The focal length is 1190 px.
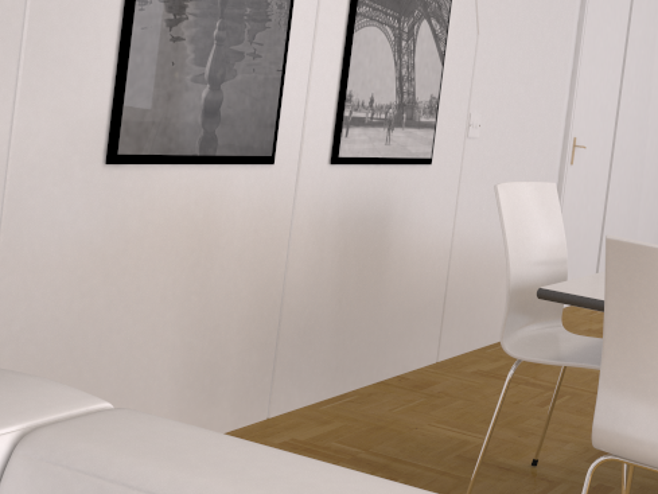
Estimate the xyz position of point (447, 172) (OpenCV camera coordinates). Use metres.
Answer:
(0.50, -0.31, 5.07)

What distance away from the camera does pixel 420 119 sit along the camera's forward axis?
186 inches

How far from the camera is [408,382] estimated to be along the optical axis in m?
4.89

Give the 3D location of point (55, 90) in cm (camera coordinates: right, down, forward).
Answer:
(-69, -40, 308)

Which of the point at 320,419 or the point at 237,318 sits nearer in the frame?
the point at 237,318

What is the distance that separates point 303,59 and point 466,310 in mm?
1887

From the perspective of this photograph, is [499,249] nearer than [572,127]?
Yes

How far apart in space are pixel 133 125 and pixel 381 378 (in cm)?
192

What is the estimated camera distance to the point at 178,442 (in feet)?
3.51

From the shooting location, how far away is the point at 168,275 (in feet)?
11.8

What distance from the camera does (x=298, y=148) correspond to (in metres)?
4.06

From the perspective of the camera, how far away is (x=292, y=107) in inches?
157

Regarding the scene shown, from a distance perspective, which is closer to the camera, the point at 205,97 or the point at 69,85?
the point at 69,85

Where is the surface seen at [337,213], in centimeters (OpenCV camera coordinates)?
(3, -12, 435)

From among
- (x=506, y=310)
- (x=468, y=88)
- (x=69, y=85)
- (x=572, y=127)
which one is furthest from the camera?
(x=572, y=127)

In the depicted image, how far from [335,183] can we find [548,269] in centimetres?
94

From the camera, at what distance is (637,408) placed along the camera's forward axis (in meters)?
2.51

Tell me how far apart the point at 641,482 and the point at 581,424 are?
63 centimetres

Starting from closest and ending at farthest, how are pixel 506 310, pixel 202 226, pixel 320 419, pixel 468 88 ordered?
1. pixel 506 310
2. pixel 202 226
3. pixel 320 419
4. pixel 468 88

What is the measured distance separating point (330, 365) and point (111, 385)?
119 centimetres

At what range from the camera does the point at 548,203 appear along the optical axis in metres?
3.77

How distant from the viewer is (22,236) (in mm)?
3080

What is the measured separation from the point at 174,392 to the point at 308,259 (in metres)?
0.75
